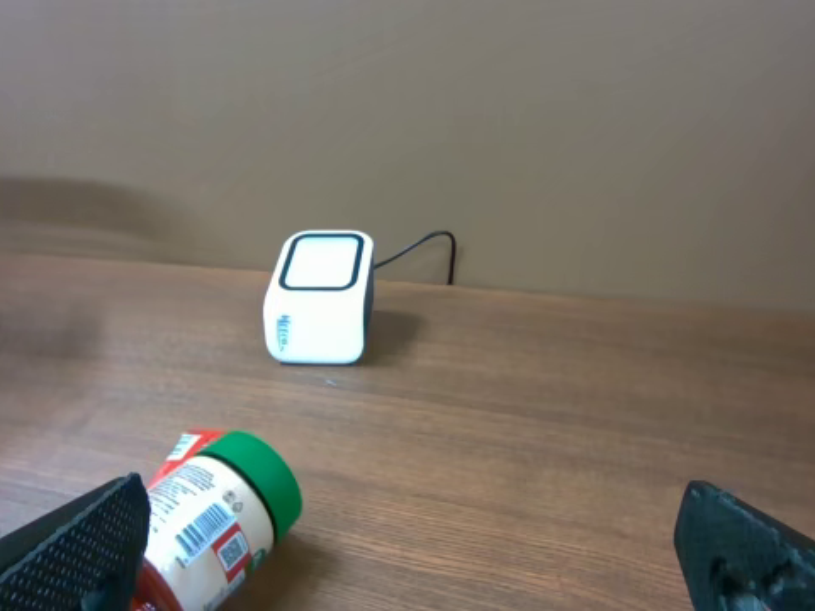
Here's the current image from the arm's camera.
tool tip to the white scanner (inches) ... 15
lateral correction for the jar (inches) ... left: 4
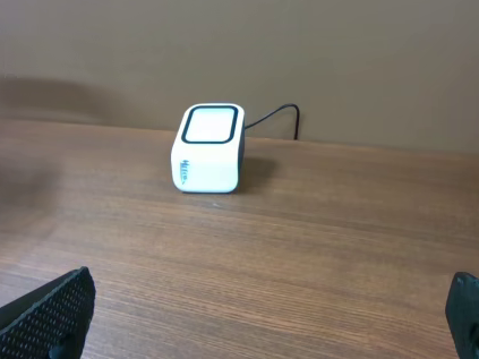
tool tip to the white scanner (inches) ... 15
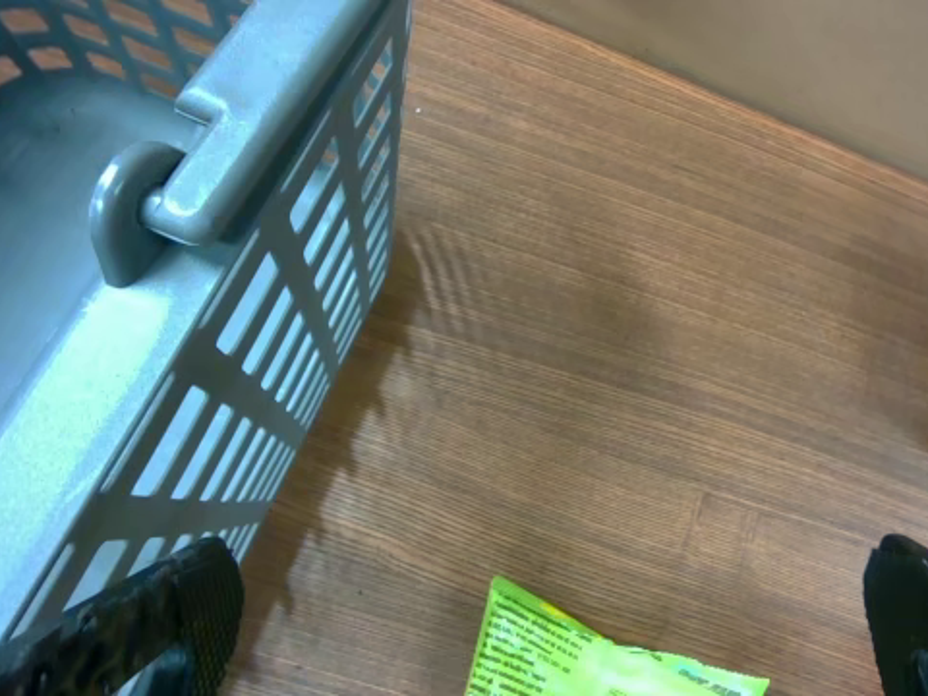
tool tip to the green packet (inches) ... 10
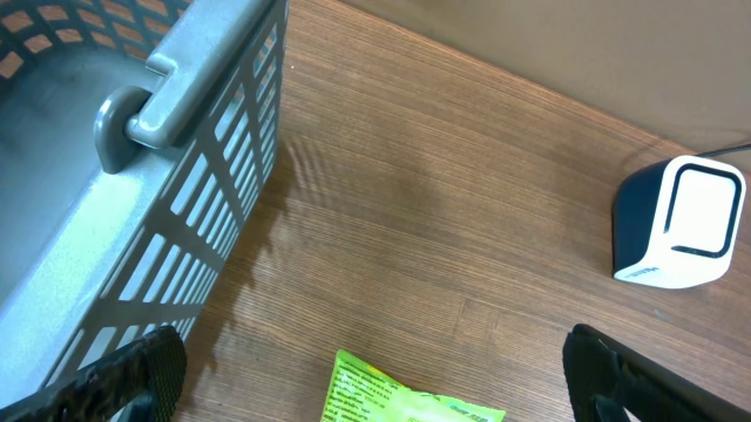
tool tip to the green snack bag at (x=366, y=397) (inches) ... 10
